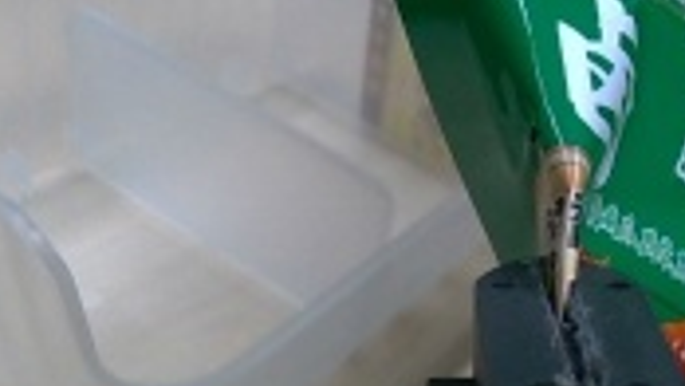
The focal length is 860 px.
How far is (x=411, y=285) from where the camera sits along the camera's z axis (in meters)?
0.274

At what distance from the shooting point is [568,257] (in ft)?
0.305

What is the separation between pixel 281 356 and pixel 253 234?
0.243ft

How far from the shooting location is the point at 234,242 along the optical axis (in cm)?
28.5

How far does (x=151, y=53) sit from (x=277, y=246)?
0.224 feet

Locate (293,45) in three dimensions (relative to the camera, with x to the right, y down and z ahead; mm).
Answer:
(-19, -61, 374)

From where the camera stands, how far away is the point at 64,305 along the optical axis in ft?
0.556

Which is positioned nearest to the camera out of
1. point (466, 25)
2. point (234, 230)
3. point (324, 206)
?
point (466, 25)

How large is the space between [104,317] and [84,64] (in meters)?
0.084

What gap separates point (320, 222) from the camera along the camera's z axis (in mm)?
253

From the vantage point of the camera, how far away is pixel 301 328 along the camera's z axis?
0.681 feet

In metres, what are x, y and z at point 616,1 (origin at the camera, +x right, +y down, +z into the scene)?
(0.038, -0.026, 0.116)

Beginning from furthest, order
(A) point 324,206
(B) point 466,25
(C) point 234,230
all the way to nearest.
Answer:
(C) point 234,230, (A) point 324,206, (B) point 466,25

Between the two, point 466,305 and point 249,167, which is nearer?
point 249,167

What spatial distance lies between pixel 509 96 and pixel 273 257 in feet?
0.580

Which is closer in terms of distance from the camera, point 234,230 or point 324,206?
point 324,206

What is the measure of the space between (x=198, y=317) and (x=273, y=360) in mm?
72

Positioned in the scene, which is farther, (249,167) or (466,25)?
(249,167)

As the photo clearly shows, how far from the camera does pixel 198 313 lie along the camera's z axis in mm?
274

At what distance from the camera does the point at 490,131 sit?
0.112 m

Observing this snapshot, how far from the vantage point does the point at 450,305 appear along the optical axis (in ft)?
0.958

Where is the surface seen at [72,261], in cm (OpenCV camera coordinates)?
(-8.4, 2.3, 28.5)

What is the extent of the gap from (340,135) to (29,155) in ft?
0.389
